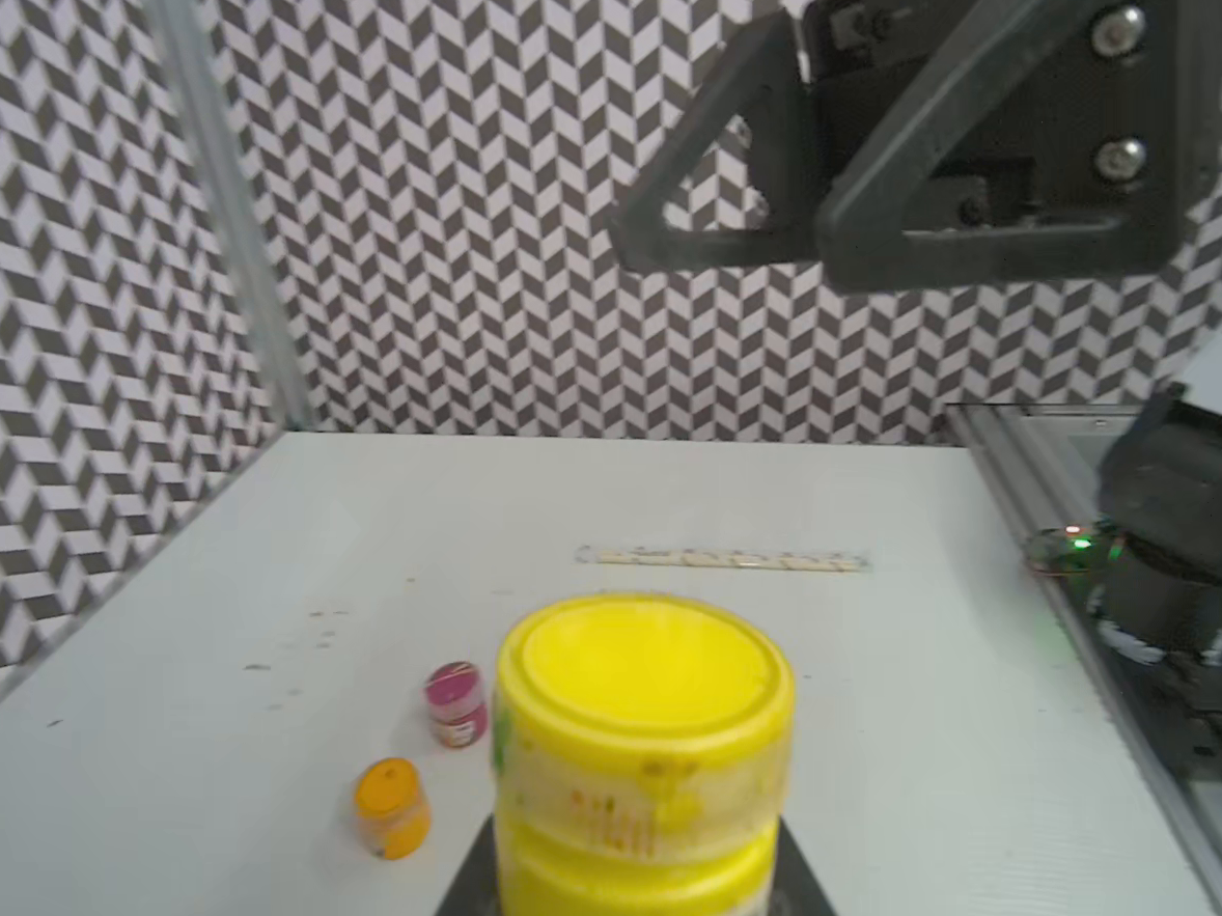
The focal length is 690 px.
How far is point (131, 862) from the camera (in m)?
0.371
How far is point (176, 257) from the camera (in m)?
0.635
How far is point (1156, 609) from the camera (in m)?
0.397
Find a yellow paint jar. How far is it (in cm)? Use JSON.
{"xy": [643, 689], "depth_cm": 7.9}
